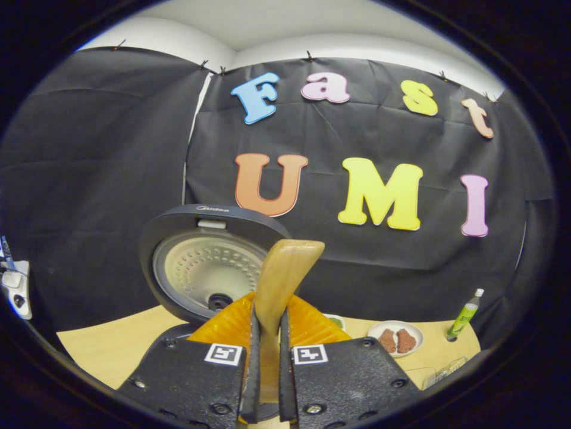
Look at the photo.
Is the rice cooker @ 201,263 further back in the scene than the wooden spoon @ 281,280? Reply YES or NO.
YES

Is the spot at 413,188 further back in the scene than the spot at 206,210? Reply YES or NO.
YES

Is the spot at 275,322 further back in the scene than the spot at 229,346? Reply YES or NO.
YES

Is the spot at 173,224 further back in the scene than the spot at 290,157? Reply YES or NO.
NO

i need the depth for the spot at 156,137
Depth: 25.4 in.

